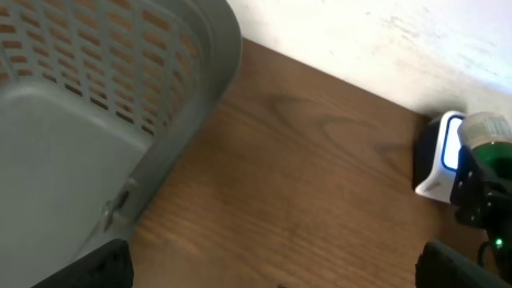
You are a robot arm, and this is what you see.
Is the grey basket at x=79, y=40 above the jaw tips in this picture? Yep
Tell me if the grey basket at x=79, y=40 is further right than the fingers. Nope
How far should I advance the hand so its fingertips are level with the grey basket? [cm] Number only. 30.9
